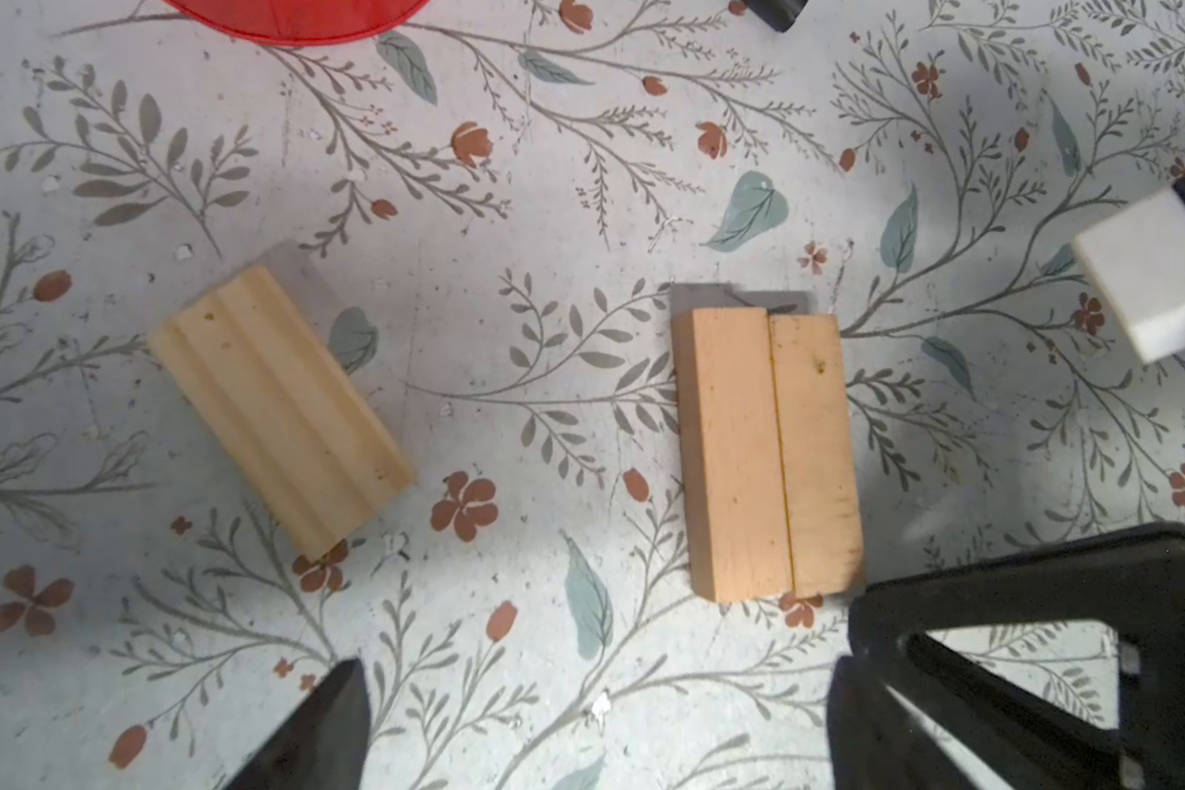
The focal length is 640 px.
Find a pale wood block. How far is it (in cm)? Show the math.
Position in the image: (732, 490)
Edge pixels: (682, 458), (778, 450)
Span in pixels = √((778 − 682)² + (458 − 450)²) = 96 px
Real span ≈ 2.8 cm
Distance = focal length × real span / span in pixels = 640 × 2.8 / 96 = 18.7 cm
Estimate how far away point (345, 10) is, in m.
0.16
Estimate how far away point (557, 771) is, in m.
0.17
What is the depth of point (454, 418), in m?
0.17
